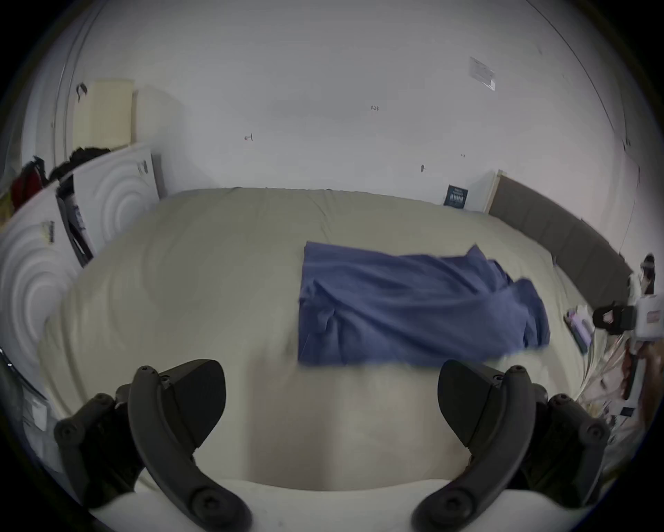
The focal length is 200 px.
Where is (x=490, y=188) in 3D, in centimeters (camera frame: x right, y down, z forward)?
(111.5, -55.3, 102.0)

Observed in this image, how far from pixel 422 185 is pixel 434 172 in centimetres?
11.6

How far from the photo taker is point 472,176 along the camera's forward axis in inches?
39.37

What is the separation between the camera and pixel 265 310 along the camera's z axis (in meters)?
0.317

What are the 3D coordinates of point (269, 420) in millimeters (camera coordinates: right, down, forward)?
(-75, 186, 183)

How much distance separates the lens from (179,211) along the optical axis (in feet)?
2.037

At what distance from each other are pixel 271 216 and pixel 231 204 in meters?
0.230

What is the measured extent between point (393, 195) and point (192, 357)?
1.161 meters

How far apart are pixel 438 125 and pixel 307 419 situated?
1333 millimetres

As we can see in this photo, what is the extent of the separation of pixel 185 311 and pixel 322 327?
25.1 cm

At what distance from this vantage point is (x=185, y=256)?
0.406 m

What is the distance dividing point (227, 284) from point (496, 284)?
619 mm

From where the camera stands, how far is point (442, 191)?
107.2 cm

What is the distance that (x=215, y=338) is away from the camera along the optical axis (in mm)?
260

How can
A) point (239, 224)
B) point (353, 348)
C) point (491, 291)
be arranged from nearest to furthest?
point (353, 348)
point (491, 291)
point (239, 224)

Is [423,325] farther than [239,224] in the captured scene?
No

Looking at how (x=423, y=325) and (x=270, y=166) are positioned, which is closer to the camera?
(x=423, y=325)

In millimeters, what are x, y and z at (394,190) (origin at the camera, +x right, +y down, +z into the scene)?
(363, -445, 1056)

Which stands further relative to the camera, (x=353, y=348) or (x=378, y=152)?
(x=378, y=152)

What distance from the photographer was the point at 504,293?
35.4 cm

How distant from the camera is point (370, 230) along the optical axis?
59.5 cm

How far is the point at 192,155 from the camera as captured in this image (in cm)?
83.2

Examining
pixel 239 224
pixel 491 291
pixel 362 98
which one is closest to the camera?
pixel 491 291
